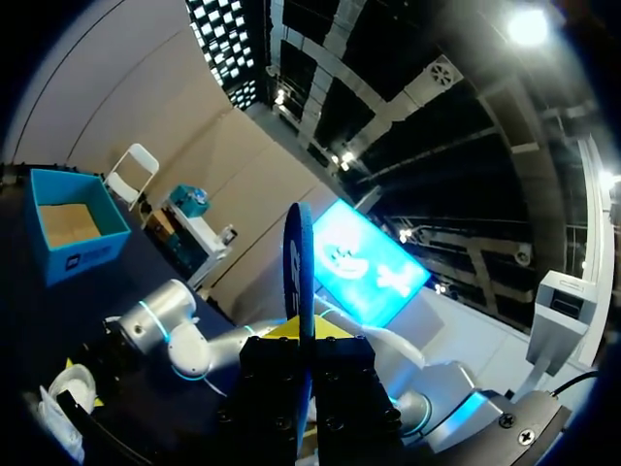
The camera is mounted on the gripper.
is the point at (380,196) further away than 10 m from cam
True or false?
False

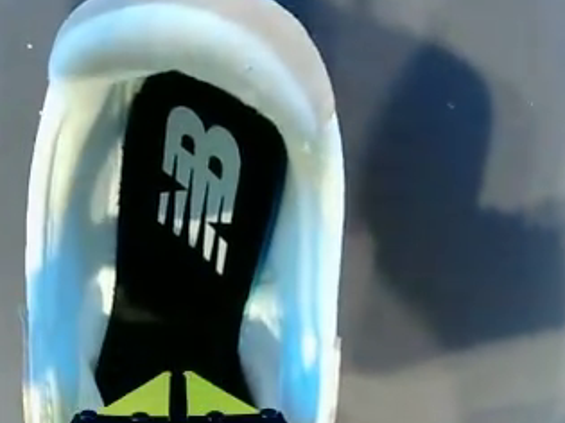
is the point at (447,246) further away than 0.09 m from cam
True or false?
True

